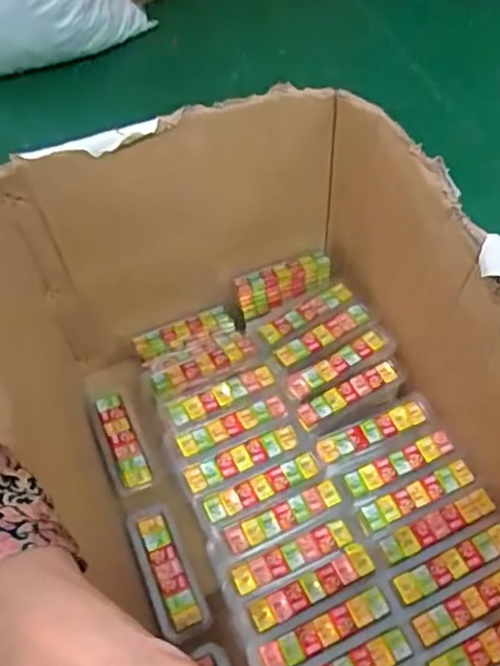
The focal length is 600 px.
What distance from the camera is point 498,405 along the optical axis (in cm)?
55.8

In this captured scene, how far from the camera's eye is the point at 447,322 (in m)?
0.598

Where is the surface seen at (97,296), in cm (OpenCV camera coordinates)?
(-15.6, -3.0, 67.6)

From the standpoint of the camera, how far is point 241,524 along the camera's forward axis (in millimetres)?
581

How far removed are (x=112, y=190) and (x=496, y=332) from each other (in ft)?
1.252

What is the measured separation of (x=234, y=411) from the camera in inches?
25.46

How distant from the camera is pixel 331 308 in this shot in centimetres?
72.7

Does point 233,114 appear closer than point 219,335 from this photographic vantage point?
Yes

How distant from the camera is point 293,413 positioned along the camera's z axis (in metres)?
0.658

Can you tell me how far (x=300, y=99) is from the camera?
0.614 metres

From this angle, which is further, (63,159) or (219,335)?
(219,335)

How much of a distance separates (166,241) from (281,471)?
0.901 feet

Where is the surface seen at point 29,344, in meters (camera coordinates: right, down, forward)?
(-0.229, 0.021, 0.679)

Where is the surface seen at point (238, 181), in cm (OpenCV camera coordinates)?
(-0.5, -15.1, 66.3)

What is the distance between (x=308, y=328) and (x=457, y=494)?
0.843 ft

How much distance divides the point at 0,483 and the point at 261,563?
0.320m

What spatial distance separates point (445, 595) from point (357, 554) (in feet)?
0.292

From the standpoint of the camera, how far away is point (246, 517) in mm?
584

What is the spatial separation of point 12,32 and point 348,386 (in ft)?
4.404

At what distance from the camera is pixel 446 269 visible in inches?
22.55

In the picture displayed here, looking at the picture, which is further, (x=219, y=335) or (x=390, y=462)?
(x=219, y=335)

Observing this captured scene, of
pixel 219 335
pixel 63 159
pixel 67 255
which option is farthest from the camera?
pixel 219 335

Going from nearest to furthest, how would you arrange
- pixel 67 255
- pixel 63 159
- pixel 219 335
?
pixel 63 159, pixel 67 255, pixel 219 335
